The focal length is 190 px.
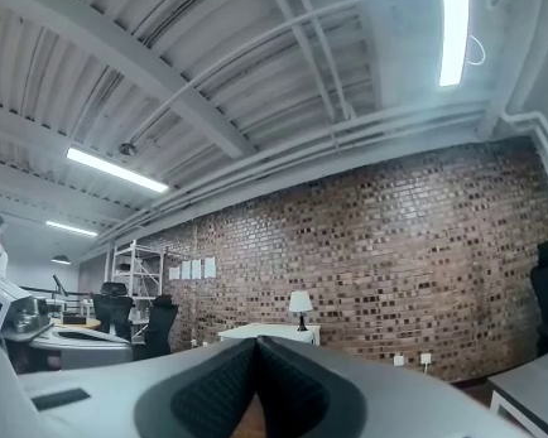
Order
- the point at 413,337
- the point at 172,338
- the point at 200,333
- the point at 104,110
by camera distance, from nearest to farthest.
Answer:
the point at 413,337
the point at 104,110
the point at 200,333
the point at 172,338

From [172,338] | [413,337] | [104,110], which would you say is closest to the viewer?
[413,337]

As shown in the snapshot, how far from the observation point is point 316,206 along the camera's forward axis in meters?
2.043

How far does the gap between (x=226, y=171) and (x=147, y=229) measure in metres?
2.707

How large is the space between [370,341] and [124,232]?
5.620 metres

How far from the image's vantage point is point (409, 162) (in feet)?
5.612

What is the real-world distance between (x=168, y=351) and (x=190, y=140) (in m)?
2.513

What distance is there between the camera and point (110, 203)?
311.2cm

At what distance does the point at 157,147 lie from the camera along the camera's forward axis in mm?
2096

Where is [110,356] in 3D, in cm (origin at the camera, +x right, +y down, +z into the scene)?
(-15.4, 12.8, 11.6)

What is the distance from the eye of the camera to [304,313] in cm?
175.5

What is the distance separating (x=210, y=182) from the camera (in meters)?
2.550

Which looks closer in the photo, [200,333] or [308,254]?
[308,254]

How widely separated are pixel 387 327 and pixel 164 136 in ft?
9.930

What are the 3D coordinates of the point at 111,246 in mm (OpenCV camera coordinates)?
(-4396, 670, 4125)

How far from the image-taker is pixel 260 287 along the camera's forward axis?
2.054 metres

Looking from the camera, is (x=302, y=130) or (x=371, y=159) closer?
(x=371, y=159)

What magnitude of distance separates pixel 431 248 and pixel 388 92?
137.6cm

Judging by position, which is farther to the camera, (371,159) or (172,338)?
(172,338)

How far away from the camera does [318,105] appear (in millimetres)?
1817

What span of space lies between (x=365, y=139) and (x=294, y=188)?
3.048 ft

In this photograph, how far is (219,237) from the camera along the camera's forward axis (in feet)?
8.367

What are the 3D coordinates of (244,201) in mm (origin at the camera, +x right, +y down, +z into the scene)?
(-394, -240, 2524)
